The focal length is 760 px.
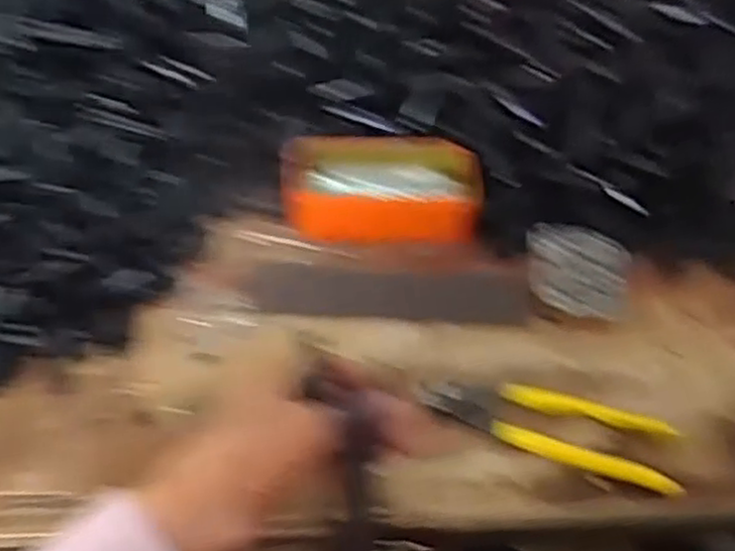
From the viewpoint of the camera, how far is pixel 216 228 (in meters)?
0.637

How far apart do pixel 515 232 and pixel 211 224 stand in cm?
25.2

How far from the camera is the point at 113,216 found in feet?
1.916

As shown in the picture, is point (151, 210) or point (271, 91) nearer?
point (151, 210)

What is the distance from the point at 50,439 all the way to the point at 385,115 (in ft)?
1.263

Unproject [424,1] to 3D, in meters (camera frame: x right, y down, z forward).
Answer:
(0.051, -0.247, 0.690)

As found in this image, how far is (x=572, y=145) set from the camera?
2.157ft

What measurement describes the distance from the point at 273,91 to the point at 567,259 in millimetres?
305

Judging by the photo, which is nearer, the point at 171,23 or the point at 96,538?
the point at 96,538

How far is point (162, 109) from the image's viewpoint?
0.673 meters

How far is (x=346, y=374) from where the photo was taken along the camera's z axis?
0.421 metres

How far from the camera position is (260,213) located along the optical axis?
2.135 ft

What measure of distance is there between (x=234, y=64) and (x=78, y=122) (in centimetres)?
16.1

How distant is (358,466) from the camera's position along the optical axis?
408 mm

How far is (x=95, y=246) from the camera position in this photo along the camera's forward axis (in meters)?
0.568

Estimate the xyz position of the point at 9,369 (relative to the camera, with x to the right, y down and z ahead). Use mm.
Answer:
(-251, 66, 521)

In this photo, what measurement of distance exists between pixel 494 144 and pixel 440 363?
20.0cm

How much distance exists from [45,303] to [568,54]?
0.470 m

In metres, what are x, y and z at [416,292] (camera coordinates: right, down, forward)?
(0.038, 0.013, 0.597)

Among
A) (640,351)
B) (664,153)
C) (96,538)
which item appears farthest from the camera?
(664,153)

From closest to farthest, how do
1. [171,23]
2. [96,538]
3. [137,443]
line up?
[96,538], [137,443], [171,23]

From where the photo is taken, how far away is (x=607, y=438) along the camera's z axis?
52.0cm

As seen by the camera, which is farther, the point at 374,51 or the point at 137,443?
the point at 374,51
